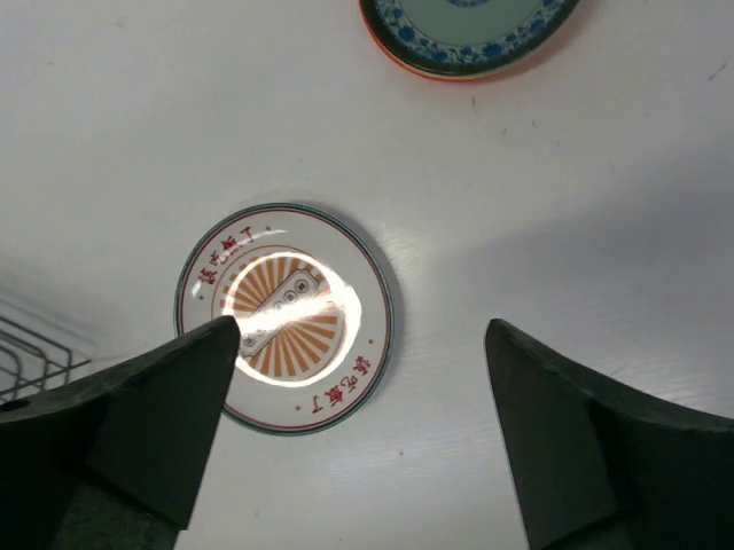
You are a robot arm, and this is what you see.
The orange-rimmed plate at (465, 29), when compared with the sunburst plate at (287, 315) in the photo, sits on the right.
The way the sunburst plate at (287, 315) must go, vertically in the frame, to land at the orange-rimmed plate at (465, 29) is up.
